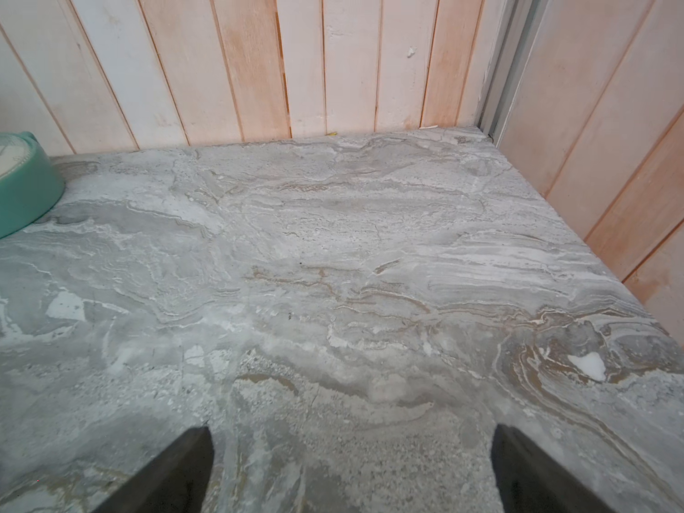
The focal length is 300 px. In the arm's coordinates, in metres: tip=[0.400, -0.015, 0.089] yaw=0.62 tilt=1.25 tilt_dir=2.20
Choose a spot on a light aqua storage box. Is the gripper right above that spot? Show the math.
Light aqua storage box: at (0, 184)
Spot straight below the gripper: (356, 496)
Error right in the picture ≈ -0.299 m
Error up in the picture ≈ 0.191 m
Picture right, in the arm's axes = (cos(yaw), sin(yaw)) = (cos(0.62), sin(0.62)) = (0.814, 0.581)
Picture up, in the arm's axes = (-sin(yaw), cos(yaw)) = (-0.581, 0.814)
Move = error right × picture right + error up × picture up = -0.299 × (0.814, 0.581) + 0.191 × (-0.581, 0.814) = (-0.354, -0.018) m
Target = tip + move = (0.400, -0.015) + (-0.354, -0.018) = (0.046, -0.033) m
Distance to move = √((-0.354)² + (-0.018)²) = 0.354 m
Lined up (within 0.02 m)? 0.354 ≥ 0.02, so no
